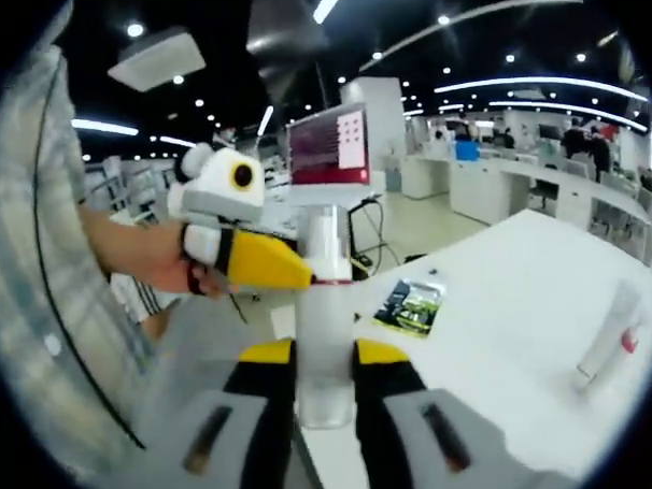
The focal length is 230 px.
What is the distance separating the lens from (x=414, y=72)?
3458 millimetres

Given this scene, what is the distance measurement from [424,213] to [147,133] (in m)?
5.90

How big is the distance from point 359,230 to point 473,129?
480.7 centimetres

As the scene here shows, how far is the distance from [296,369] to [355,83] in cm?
498.7

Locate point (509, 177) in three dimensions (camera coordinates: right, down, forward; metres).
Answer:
(2.157, -0.770, 1.909)

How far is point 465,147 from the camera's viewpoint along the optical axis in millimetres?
2341

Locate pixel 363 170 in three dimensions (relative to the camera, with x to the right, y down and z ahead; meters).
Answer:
(0.091, -0.181, 0.526)

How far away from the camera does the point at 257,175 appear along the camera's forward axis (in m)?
0.20

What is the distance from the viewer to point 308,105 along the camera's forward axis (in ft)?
15.19

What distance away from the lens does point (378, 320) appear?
0.40 m

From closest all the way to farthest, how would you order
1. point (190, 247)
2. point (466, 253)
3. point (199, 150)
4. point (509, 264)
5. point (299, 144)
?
point (190, 247) < point (199, 150) < point (509, 264) < point (466, 253) < point (299, 144)

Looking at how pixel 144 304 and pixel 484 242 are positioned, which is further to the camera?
pixel 484 242

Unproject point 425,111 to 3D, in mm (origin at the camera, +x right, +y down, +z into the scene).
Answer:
(2457, -3272, 4450)

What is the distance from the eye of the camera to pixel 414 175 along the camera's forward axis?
3349 mm

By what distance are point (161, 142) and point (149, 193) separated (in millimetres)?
1346

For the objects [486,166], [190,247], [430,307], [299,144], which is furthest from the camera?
[486,166]

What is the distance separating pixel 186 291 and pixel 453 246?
2.167ft

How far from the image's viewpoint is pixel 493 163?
2175 millimetres

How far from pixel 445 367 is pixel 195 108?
5.19 meters

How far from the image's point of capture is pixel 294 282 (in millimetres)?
104

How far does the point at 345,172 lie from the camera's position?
566mm

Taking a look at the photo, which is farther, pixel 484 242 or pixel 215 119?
pixel 215 119

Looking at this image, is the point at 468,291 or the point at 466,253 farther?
the point at 466,253
